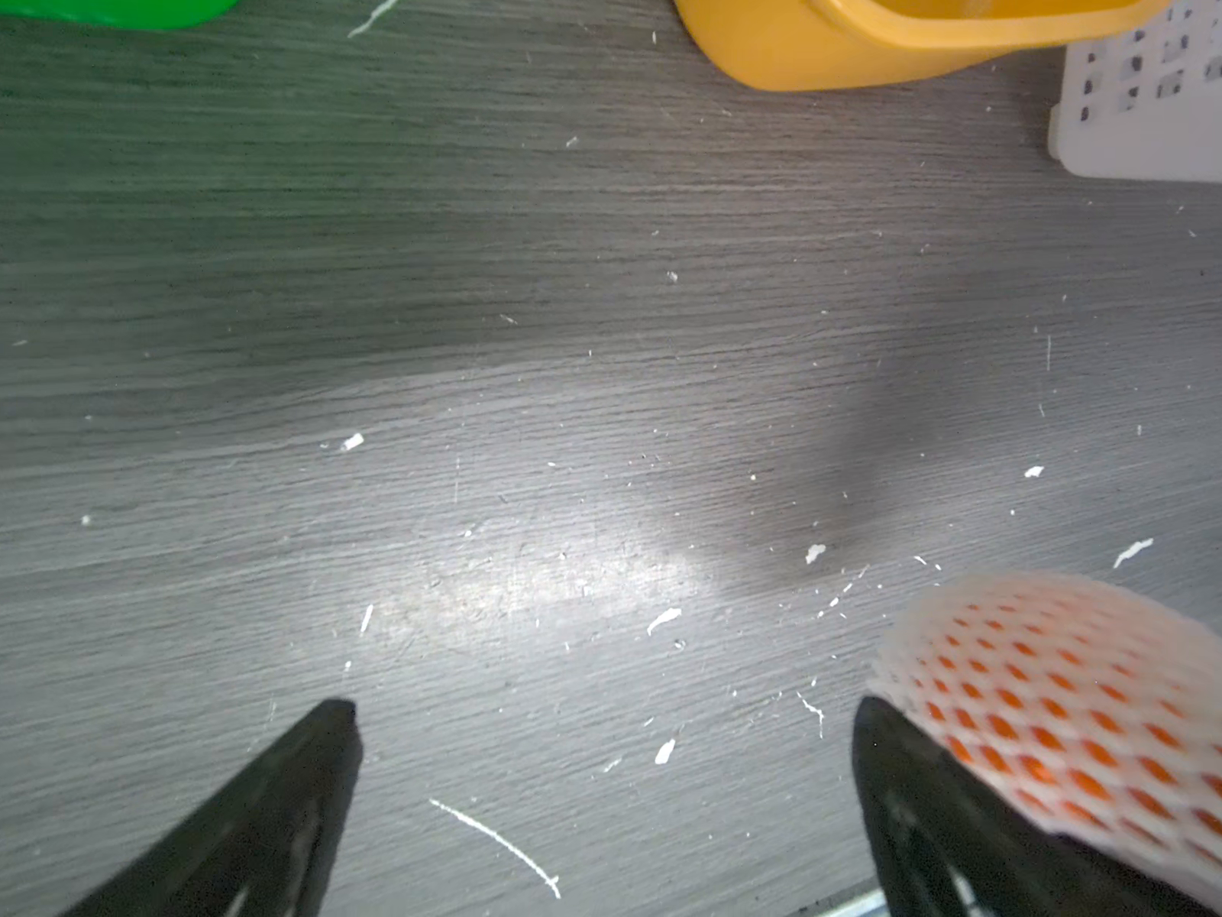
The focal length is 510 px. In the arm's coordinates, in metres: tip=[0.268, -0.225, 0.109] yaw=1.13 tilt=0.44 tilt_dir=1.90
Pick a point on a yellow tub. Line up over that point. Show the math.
Yellow tub: at (779, 43)
Spot straight below the gripper: (506, 550)
Offset right in the image ≈ 0.071 m
Offset up in the image ≈ 0.143 m
Image right, in the arm's axes = (cos(yaw), sin(yaw)) = (cos(1.13), sin(1.13)) = (0.427, 0.904)
Image up, in the arm's axes = (-sin(yaw), cos(yaw)) = (-0.904, 0.427)
Move = offset right × image right + offset up × image up = 0.071 × (0.427, 0.904) + 0.143 × (-0.904, 0.427) = (-0.099, 0.125) m
New position = tip + move = (0.268, -0.225) + (-0.099, 0.125) = (0.169, -0.100) m
Distance to move = √((-0.099)² + 0.125²) = 0.159 m
Lined up already (within 0.02 m)? 0.159 ≥ 0.02, so no
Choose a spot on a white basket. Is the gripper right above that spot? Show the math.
White basket: at (1186, 97)
Spot straight below the gripper: (506, 550)
Offset right in the image ≈ 0.221 m
Offset up in the image ≈ 0.143 m
Image right, in the arm's axes = (cos(yaw), sin(yaw)) = (cos(1.13), sin(1.13)) = (0.427, 0.904)
Image up, in the arm's axes = (-sin(yaw), cos(yaw)) = (-0.904, 0.427)
Move = offset right × image right + offset up × image up = 0.221 × (0.427, 0.904) + 0.143 × (-0.904, 0.427) = (-0.035, 0.261) m
New position = tip + move = (0.268, -0.225) + (-0.035, 0.261) = (0.233, 0.036) m
Distance to move = √((-0.035)² + 0.261²) = 0.263 m
Lined up (within 0.02 m)? 0.263 ≥ 0.02, so no
